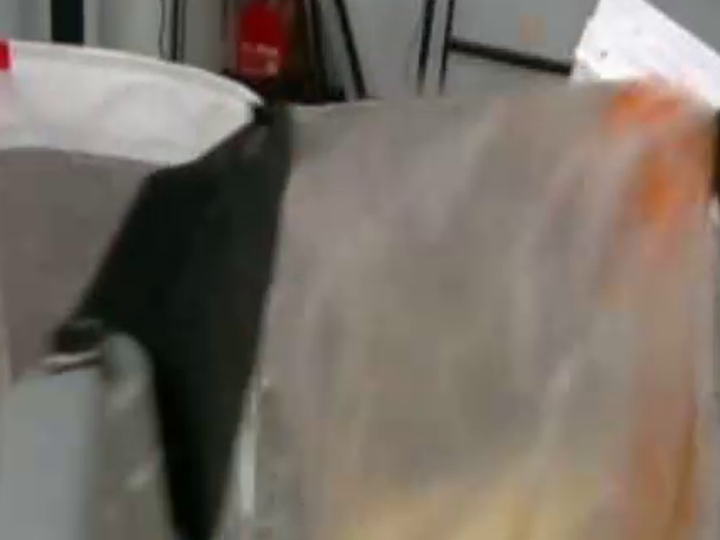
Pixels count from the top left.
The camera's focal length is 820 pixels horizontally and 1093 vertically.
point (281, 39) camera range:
265.8cm.
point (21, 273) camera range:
29.0cm.
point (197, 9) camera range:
206.2cm.
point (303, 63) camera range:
273.3cm.
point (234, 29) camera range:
258.3cm.
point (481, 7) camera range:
291.7cm.
